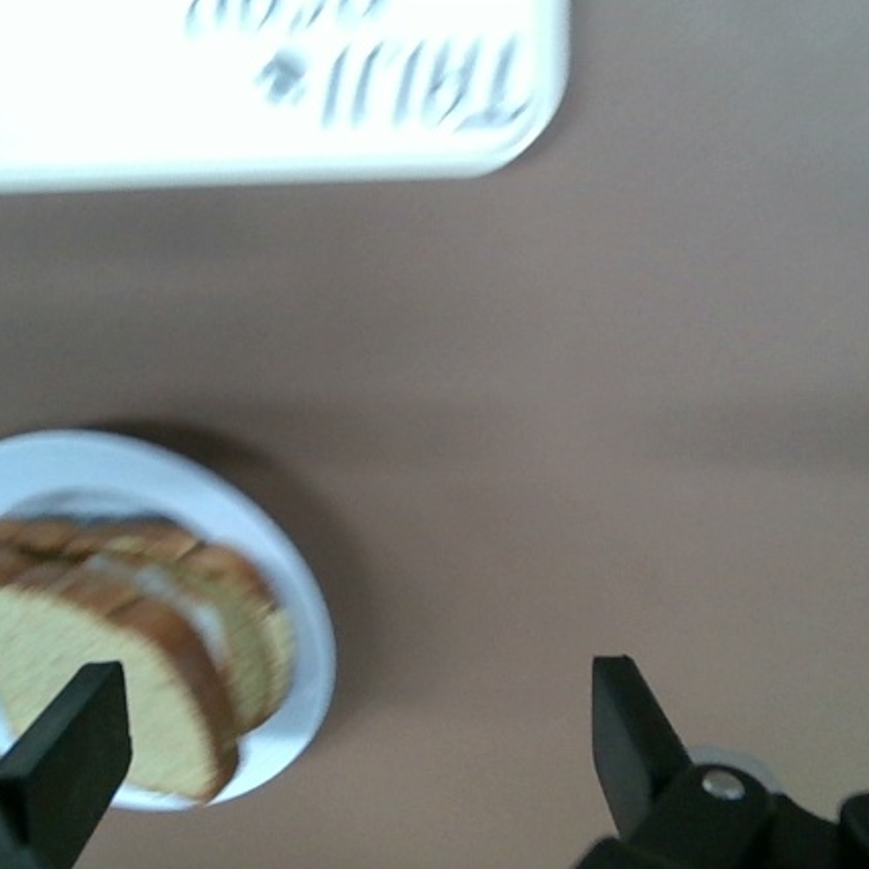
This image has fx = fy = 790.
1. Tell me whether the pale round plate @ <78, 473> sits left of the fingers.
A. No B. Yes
B
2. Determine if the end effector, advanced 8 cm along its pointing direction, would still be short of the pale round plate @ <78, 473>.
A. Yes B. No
A
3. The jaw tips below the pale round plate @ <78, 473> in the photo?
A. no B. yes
B
